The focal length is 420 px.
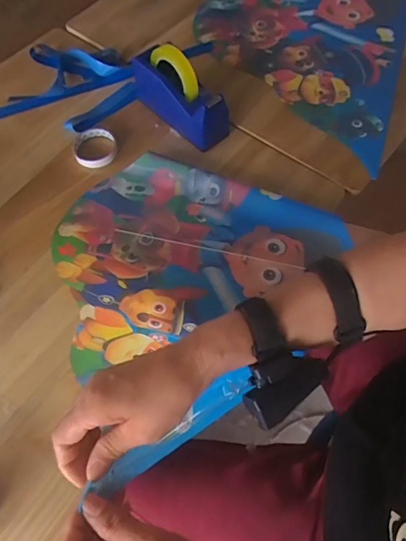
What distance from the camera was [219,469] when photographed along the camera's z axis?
606mm

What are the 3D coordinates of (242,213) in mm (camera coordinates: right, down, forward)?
(68, -99, 731)

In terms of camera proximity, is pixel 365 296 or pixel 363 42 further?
pixel 363 42

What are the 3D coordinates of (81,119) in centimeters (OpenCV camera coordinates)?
(-24.7, -30.7, 85.4)

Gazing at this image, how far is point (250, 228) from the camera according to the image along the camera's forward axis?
2.357 ft

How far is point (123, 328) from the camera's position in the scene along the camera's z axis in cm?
59.1

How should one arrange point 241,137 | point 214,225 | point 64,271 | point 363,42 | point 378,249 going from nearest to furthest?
1. point 378,249
2. point 64,271
3. point 214,225
4. point 241,137
5. point 363,42

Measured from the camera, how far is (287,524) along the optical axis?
505 mm

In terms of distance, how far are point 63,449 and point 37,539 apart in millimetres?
282

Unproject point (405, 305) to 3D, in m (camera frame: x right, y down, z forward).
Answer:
(0.170, 0.029, 0.354)

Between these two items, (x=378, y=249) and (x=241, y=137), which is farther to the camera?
(x=241, y=137)

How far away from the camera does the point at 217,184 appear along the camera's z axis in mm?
757

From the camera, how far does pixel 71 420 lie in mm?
325

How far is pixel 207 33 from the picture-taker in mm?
1014

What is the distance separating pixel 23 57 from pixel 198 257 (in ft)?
2.27

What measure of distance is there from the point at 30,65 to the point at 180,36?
359 millimetres

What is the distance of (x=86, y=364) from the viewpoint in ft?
1.64

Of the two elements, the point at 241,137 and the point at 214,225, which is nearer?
the point at 214,225

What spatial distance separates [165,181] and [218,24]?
514mm

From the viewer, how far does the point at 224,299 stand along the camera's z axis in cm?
66.6

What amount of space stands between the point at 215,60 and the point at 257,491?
84.3 cm

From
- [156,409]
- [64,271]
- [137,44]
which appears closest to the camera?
[156,409]

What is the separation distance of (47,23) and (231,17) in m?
0.53
